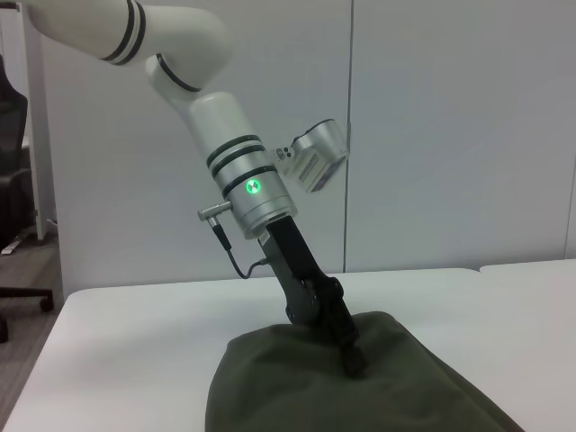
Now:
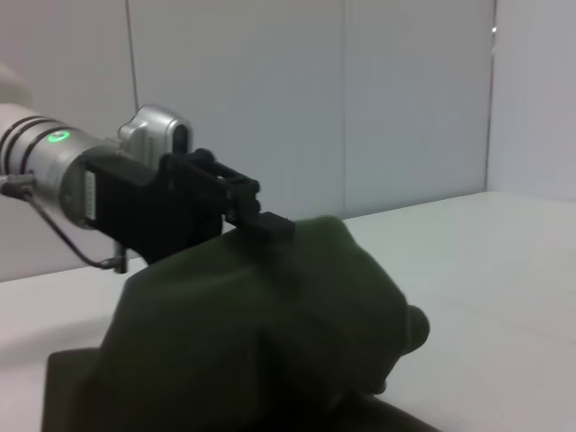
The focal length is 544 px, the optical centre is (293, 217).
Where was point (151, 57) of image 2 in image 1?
[369, 71]
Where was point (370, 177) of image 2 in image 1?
out of view
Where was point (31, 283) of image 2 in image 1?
[232, 285]
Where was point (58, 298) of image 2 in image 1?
[255, 307]
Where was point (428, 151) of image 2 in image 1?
out of view
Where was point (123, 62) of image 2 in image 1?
[341, 76]
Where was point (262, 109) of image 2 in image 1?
[481, 128]
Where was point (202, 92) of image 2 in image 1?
[416, 108]
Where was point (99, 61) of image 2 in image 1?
[318, 75]
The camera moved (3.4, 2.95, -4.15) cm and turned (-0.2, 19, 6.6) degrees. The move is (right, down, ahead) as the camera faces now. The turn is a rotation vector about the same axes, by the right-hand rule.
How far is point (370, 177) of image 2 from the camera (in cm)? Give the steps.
Same point in image 1: out of view, so can't triangulate
Depth ≈ 110.7 cm
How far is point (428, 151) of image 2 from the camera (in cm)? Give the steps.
Same point in image 1: out of view, so can't triangulate
Depth ≈ 118.3 cm
